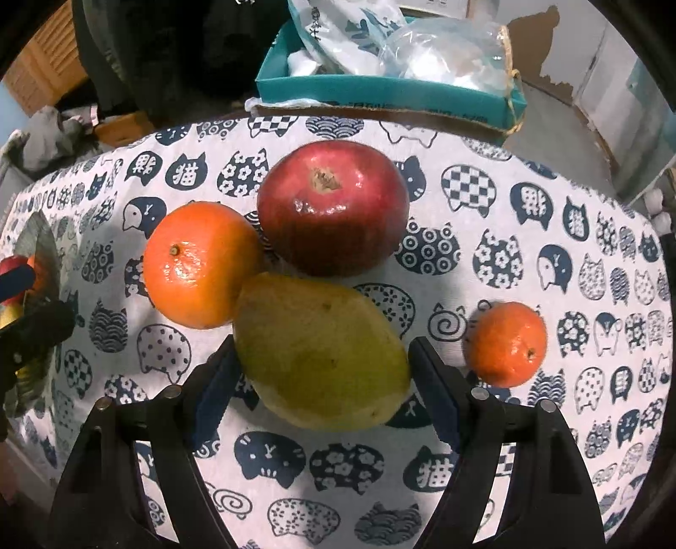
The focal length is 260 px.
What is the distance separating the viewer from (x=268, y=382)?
0.285 ft

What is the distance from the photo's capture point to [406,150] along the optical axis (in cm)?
15.1

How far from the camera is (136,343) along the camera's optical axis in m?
0.13

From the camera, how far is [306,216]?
9.8cm

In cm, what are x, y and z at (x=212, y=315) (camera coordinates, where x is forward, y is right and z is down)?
(10.8, -5.1, 1.9)

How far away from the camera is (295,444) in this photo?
0.395 ft

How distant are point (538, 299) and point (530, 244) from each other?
0.04 meters

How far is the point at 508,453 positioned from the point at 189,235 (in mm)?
217

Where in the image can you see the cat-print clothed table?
(503, 479)

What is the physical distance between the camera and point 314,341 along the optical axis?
8.3 centimetres

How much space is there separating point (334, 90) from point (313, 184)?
0.752 ft

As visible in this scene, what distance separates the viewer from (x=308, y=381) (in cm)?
8.1

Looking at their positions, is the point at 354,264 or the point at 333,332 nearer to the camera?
the point at 333,332

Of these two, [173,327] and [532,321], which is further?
[173,327]

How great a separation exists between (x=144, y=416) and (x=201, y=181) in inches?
6.21

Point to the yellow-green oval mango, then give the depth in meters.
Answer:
[320,351], 0.082 meters

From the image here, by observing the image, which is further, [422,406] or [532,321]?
[422,406]

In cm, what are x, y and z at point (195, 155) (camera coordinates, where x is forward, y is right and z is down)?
(16.9, -10.2, -9.2)

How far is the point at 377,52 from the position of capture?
0.836ft
